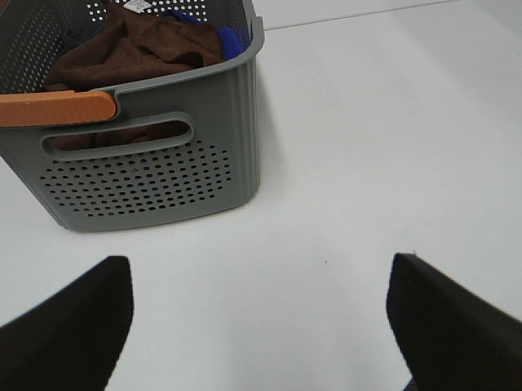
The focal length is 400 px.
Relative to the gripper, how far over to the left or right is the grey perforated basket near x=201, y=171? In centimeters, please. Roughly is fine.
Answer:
left 5 cm
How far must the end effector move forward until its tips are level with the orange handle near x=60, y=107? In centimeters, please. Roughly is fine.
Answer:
approx. 19 cm
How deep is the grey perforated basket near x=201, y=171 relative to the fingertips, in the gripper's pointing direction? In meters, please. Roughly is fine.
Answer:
approx. 0.26 m
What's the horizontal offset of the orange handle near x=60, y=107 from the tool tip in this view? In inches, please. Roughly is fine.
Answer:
left 5 in
